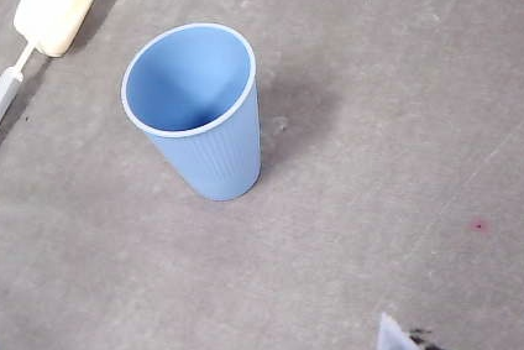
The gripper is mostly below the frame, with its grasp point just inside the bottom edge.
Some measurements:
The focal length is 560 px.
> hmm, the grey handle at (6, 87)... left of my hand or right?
Left
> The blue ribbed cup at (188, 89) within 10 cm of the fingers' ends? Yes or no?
No
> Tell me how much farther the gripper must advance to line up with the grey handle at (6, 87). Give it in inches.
Approximately 15.4 in
